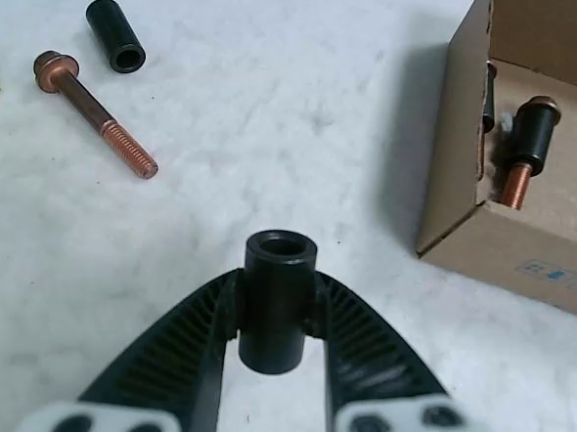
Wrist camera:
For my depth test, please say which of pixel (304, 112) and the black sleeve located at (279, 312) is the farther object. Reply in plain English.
Between pixel (304, 112) and the black sleeve located at (279, 312), the greater distance from the camera belongs to pixel (304, 112).
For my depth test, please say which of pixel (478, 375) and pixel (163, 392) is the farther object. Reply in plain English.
Between pixel (478, 375) and pixel (163, 392), the greater distance from the camera belongs to pixel (478, 375).
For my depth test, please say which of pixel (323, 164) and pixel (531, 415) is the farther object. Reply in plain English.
Between pixel (323, 164) and pixel (531, 415), the greater distance from the camera belongs to pixel (323, 164).
